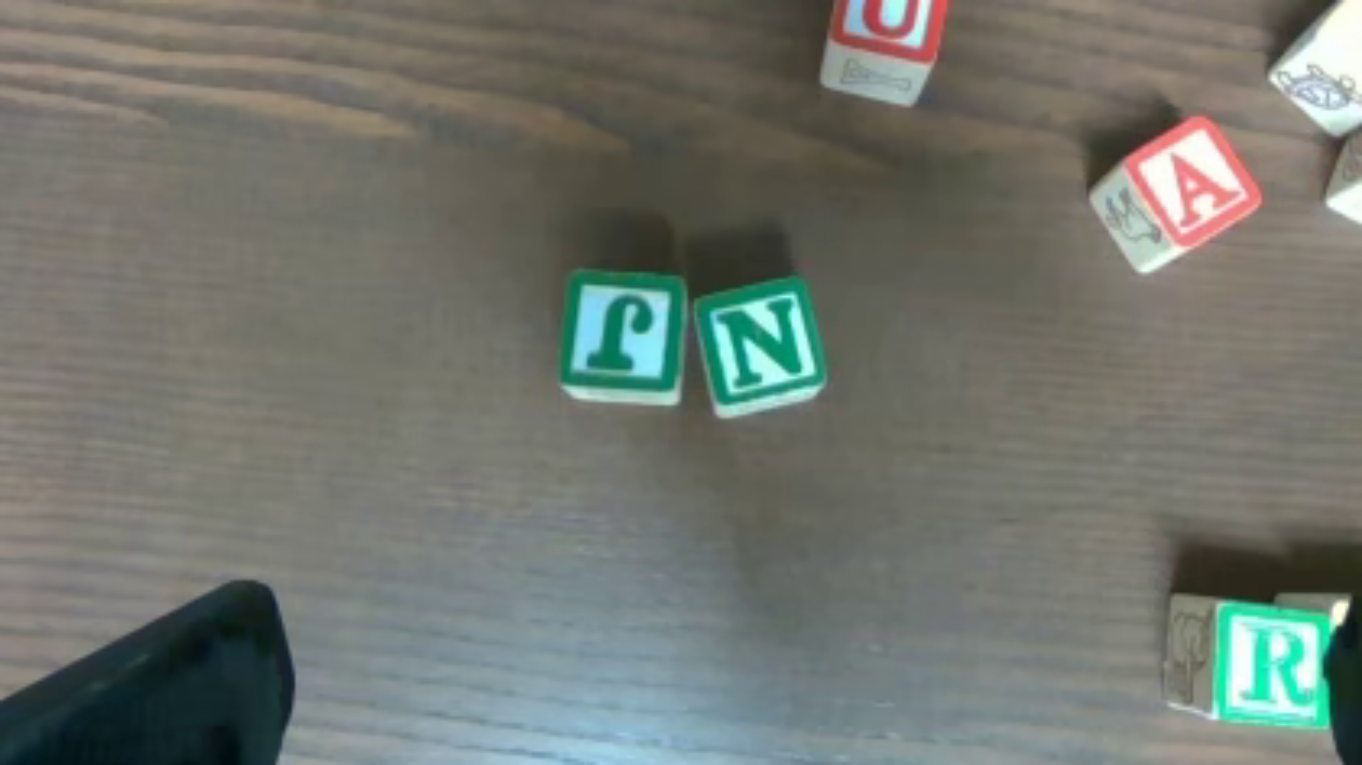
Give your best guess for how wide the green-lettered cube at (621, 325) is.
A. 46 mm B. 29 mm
B. 29 mm
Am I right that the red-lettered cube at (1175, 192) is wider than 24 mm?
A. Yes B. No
A. Yes
